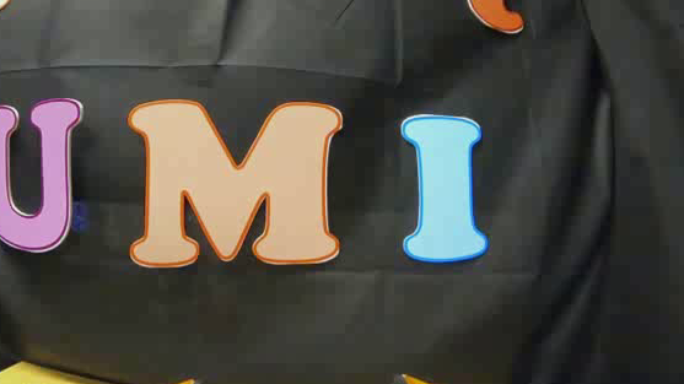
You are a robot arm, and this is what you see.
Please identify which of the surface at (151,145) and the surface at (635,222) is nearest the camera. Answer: The surface at (151,145).
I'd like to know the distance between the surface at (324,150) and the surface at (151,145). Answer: 28.6 cm.
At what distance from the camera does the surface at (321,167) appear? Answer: 65.9 cm.
